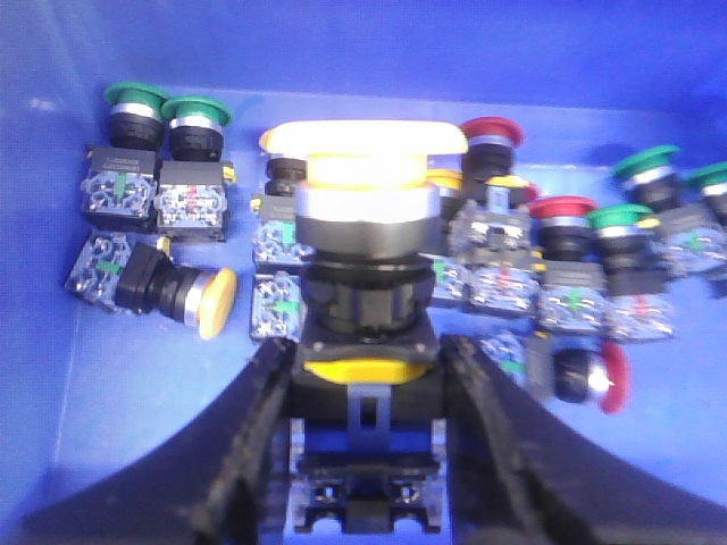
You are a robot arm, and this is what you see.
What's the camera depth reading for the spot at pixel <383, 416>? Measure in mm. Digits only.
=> 100
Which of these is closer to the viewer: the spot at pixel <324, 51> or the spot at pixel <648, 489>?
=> spot at pixel <648, 489>
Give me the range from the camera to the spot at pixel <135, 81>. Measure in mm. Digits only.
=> 331
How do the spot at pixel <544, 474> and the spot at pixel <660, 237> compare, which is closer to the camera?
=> spot at pixel <544, 474>
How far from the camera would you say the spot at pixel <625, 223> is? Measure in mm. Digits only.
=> 322
